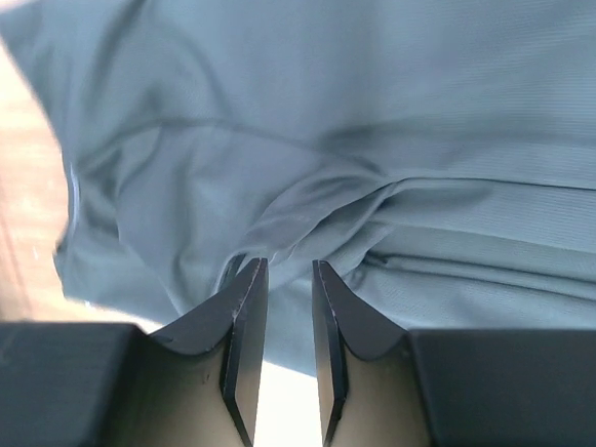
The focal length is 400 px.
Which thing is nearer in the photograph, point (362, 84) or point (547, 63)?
point (547, 63)

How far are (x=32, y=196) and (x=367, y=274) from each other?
0.25 m

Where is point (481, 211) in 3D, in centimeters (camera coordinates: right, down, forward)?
(8.2, -0.5, 18.0)

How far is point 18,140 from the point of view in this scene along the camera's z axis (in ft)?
0.92

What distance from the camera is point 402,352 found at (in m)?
0.04

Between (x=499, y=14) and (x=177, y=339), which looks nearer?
(x=177, y=339)

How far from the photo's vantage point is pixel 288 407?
25.8 cm

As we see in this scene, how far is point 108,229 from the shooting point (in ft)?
0.83

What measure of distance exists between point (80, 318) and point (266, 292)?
0.23 metres

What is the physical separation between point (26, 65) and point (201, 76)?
0.432ft

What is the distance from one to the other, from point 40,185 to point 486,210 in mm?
290

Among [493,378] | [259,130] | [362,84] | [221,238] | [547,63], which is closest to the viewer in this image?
[493,378]

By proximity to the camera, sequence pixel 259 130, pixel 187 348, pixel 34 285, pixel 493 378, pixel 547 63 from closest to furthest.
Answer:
1. pixel 493 378
2. pixel 187 348
3. pixel 547 63
4. pixel 259 130
5. pixel 34 285

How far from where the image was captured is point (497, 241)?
184mm

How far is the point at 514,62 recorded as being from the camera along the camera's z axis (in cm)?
16.0

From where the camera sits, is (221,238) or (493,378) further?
(221,238)

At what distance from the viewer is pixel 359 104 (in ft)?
0.61

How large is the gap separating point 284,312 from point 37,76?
0.708 feet

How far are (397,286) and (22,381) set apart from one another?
187 millimetres

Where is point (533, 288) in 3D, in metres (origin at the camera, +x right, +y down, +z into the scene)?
(0.108, 0.030, 0.183)

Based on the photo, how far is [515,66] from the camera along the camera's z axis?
160mm

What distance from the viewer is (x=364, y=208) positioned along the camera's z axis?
183mm

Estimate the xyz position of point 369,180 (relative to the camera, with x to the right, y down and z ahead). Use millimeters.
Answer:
(32, -19, 182)
